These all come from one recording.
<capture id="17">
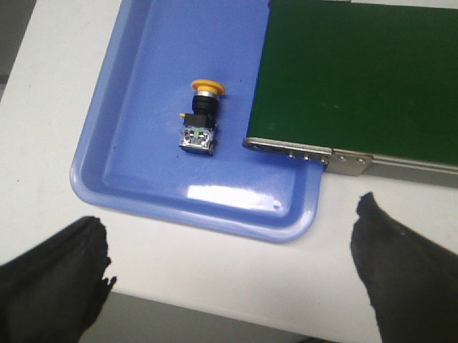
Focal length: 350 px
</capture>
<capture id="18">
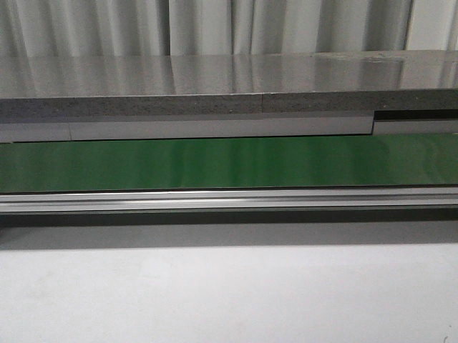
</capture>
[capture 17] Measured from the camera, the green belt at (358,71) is 32.3 centimetres away.
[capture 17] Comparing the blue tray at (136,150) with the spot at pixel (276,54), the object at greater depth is the blue tray at (136,150).
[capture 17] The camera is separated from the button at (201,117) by 37.3 centimetres.
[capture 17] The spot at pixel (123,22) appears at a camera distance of 42.2 centimetres.
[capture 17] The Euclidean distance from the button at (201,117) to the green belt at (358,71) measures 16.0 centimetres.
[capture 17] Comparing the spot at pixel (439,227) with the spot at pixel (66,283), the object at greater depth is the spot at pixel (439,227).
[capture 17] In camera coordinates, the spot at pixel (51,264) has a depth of 7.4 centimetres.
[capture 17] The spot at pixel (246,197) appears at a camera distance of 37.3 centimetres.
